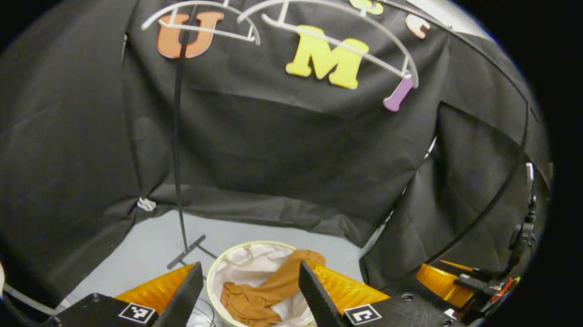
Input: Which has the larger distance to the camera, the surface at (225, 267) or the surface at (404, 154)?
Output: The surface at (404, 154) is the more distant one.
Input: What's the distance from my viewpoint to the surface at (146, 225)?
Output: 35.7 inches, roughly.
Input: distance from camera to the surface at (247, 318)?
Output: The surface at (247, 318) sits about 20.5 inches away.
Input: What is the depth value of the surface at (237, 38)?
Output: Close to 23.8 inches.
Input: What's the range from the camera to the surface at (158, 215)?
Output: Close to 39.1 inches.
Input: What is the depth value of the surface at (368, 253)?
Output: It's roughly 43.1 inches from the lens.
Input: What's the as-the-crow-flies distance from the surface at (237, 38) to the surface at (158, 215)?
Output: Somewhere around 46.7 inches.
